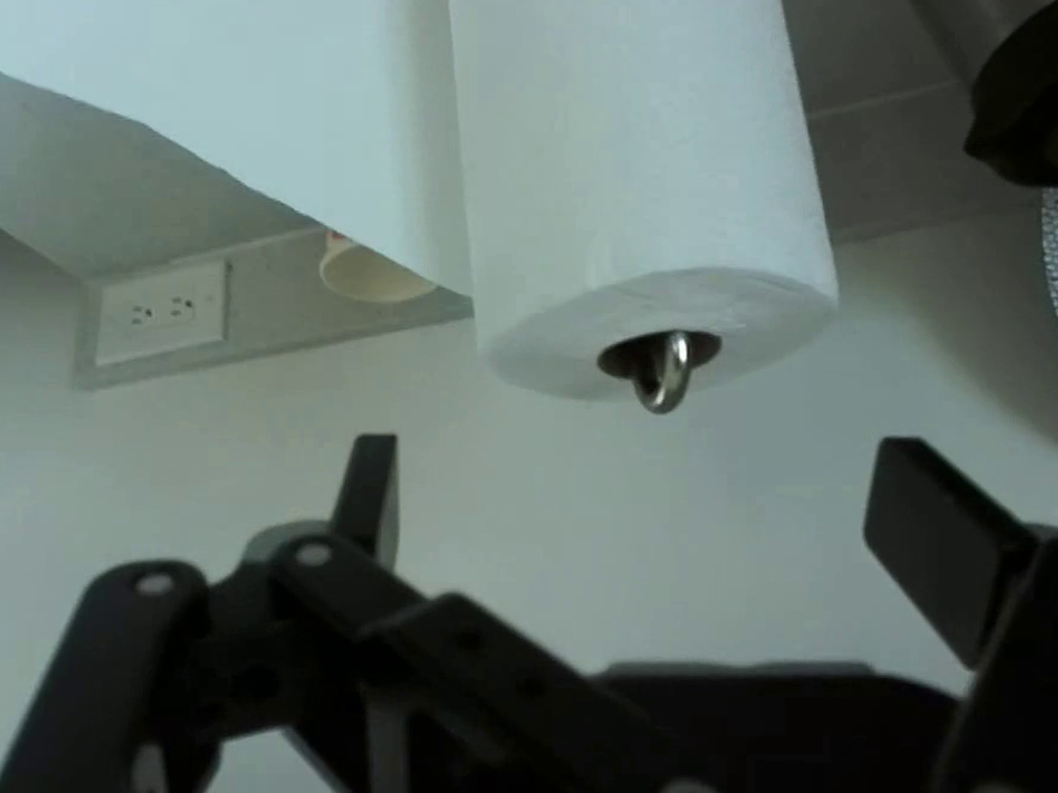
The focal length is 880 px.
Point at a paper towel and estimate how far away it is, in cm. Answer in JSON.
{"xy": [642, 194], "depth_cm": 26.2}
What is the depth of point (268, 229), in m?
0.74
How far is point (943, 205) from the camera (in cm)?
61.8
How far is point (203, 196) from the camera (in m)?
0.69
